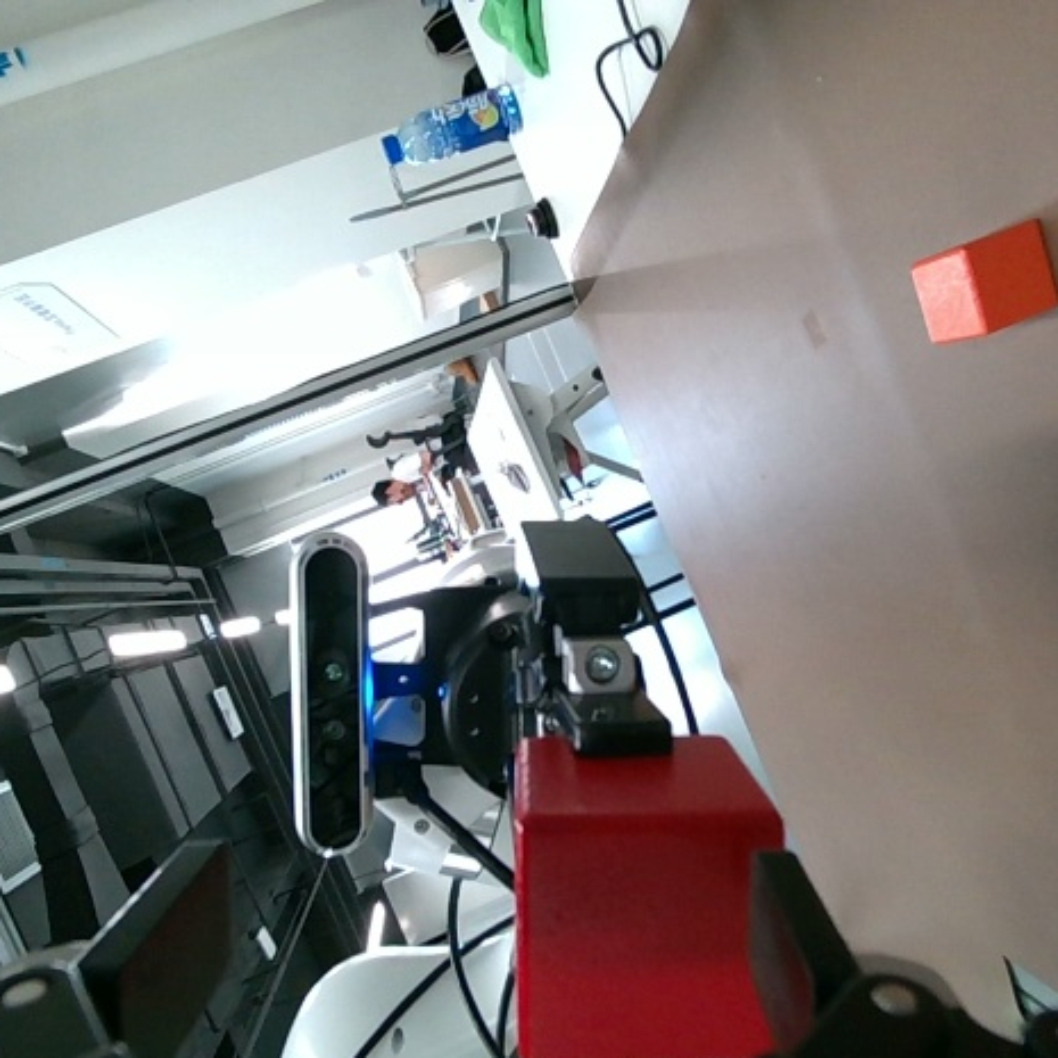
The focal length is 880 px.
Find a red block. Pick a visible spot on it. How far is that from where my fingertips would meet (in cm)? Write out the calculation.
Where the fingertips would meet: at (498, 870), depth: about 16.4 cm
Red block: at (993, 283), depth: about 47.2 cm
Forward = object depth - fingertip depth = 47.2 - 16.4 = 30.8 cm
Right of the fingertips: about 24.6 cm
Down from the fingertips: about -20.4 cm
Total distance = sqrt(forward^2 + right^2 + down^2) = sqrt(30.8^2 + 24.6^2 + (-20.4)^2) = 44.4 cm
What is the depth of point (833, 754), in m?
1.084
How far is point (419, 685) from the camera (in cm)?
37.0
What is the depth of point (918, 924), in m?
1.044
